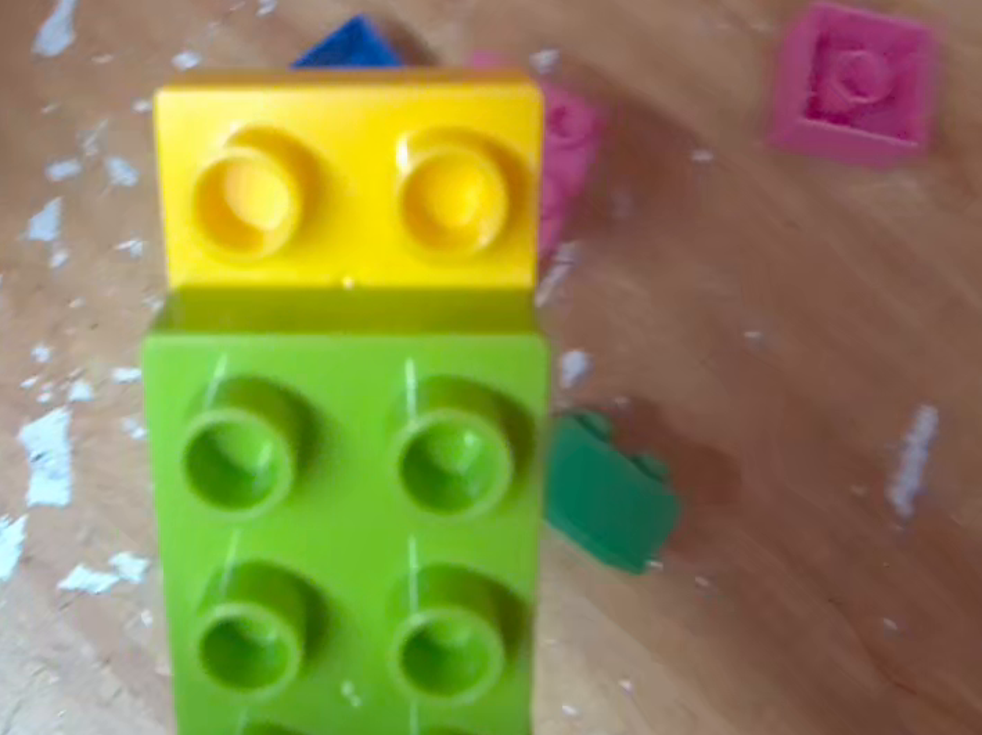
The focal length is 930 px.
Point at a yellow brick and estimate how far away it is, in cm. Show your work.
Position in the image: (334, 177)
Opposite edges: (158, 179), (538, 179)
Span in the image = 538 − 158 = 380 px
Real span ≈ 3.2 cm
Depth = focal length × real span / span in the image = 930 × 3.2 / 380 = 7.8 cm
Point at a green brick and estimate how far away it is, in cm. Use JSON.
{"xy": [344, 414], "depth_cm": 7.6}
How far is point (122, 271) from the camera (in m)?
0.250
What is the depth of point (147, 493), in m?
0.240
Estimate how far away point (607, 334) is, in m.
0.249
